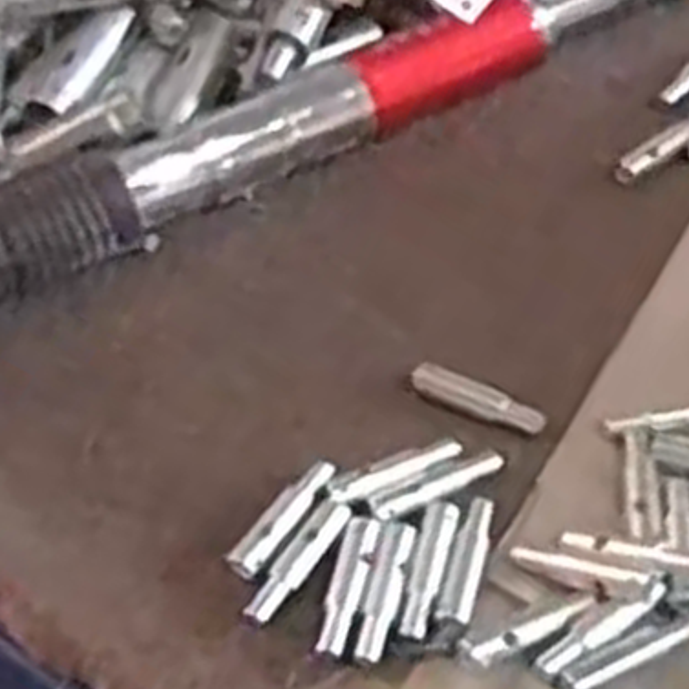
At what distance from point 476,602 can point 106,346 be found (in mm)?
184

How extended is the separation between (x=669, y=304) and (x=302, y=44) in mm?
200

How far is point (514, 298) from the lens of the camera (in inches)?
22.98

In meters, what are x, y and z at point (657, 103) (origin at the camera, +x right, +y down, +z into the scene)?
(0.141, -0.108, 0.646)

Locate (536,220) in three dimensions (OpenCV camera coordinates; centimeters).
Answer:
(8.1, -5.3, 60.9)

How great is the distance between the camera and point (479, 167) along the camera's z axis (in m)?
0.626

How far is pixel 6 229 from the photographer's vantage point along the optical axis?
57.7 cm

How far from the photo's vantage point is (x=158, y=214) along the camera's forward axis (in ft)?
1.959

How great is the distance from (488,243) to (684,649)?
7.78 inches

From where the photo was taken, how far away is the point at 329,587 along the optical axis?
492 millimetres

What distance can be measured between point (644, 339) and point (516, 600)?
12.9 cm

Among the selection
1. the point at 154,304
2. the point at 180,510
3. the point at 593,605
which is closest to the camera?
the point at 593,605

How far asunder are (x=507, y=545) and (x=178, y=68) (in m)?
0.271

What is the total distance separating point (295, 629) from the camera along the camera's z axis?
19.05 inches

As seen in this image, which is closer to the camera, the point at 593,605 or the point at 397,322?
the point at 593,605

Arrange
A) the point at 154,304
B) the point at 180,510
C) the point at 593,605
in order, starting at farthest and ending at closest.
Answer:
the point at 154,304
the point at 180,510
the point at 593,605

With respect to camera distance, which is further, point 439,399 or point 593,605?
point 439,399

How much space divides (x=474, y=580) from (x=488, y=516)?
0.091ft

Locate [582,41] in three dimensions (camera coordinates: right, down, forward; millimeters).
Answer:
(108, -138, 652)

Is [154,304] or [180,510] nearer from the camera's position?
[180,510]

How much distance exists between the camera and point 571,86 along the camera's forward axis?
644 mm

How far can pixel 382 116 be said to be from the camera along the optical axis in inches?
24.59

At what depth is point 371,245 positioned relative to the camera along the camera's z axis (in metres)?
0.601
